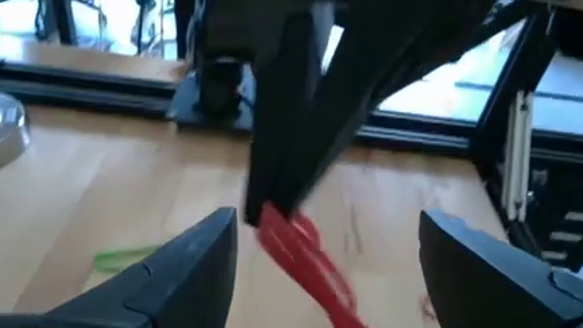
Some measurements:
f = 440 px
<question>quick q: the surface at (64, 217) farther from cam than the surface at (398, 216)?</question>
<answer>no</answer>
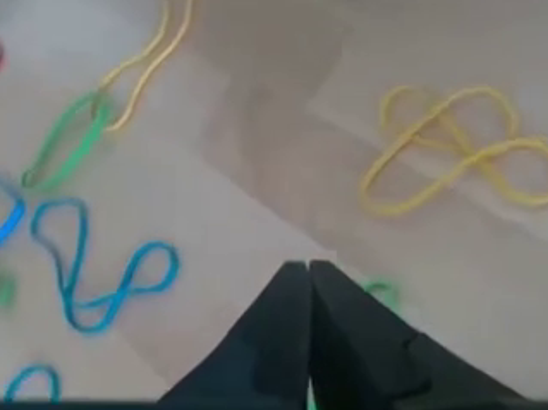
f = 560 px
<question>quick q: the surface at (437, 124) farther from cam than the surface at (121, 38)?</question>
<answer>no</answer>
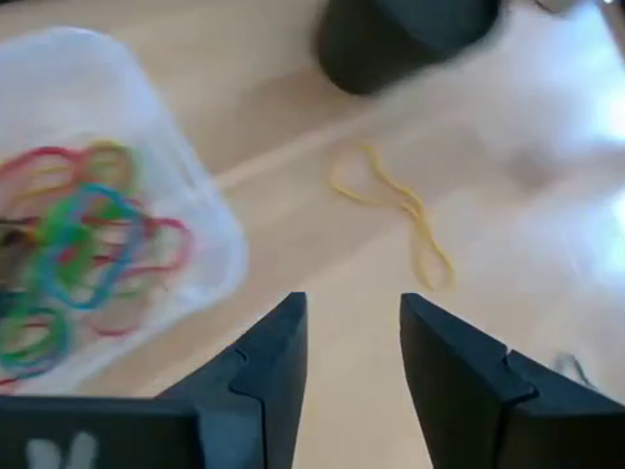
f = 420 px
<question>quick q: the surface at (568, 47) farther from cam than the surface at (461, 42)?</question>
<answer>yes</answer>
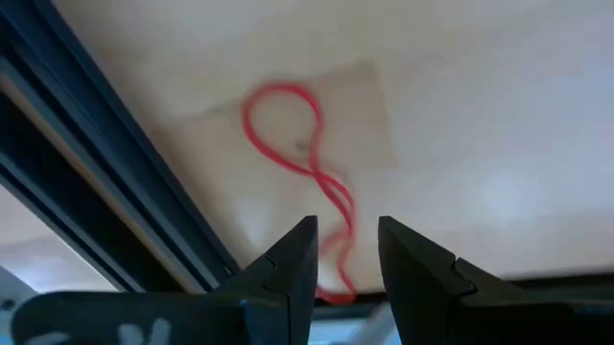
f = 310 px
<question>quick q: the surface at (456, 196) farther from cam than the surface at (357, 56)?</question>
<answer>yes</answer>
